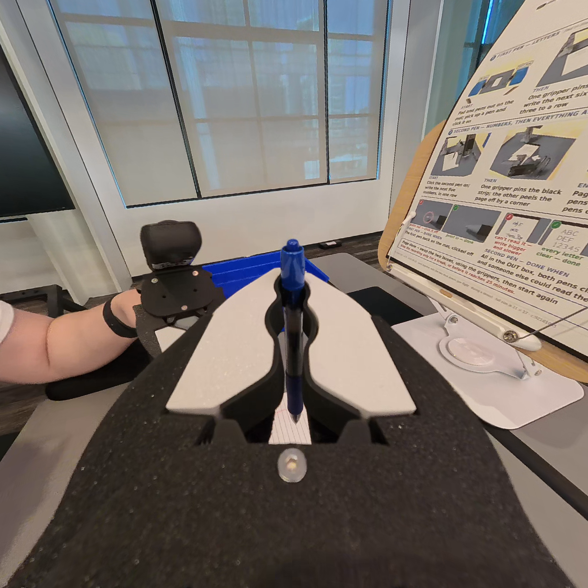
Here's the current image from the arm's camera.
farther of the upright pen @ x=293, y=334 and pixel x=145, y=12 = pixel x=145, y=12
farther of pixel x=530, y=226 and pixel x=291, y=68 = pixel x=291, y=68
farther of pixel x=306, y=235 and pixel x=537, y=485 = pixel x=306, y=235
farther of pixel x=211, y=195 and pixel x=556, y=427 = pixel x=211, y=195
